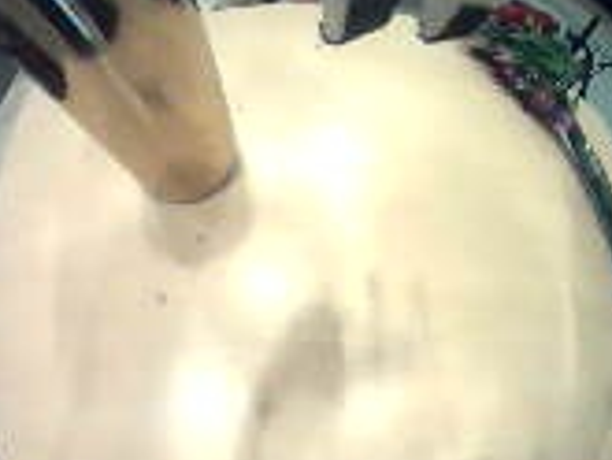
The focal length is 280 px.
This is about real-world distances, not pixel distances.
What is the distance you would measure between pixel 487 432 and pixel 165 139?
38.1cm

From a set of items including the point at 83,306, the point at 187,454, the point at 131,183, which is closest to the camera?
the point at 187,454

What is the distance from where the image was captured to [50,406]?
17.8 centimetres

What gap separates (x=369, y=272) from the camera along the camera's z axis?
0.263 metres

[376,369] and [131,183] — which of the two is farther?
[131,183]

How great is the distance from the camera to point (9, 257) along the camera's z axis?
0.245 meters

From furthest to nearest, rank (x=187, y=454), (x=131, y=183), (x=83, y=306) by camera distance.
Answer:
(x=131, y=183) → (x=83, y=306) → (x=187, y=454)

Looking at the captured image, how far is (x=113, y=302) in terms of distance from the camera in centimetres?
23.2

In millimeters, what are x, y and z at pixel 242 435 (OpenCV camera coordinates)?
(-51, 177, 193)

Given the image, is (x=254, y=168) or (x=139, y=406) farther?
(x=254, y=168)

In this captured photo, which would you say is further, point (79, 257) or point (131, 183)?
point (131, 183)

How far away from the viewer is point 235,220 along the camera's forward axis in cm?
27.3

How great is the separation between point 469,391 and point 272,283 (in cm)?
21.9

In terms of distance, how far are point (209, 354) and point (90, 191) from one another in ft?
0.797

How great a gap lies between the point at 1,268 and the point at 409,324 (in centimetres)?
49.3

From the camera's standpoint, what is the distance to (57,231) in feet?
0.856

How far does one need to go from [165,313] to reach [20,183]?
32.1 cm

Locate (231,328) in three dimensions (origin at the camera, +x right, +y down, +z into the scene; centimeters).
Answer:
(-6.5, 8.4, 23.2)

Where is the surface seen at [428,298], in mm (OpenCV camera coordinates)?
(118, 56, 260)

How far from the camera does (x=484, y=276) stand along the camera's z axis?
27.7 centimetres

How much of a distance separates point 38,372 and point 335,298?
34.0cm

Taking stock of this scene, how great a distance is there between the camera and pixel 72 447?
162 mm

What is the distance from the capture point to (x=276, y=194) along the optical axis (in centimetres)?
28.7
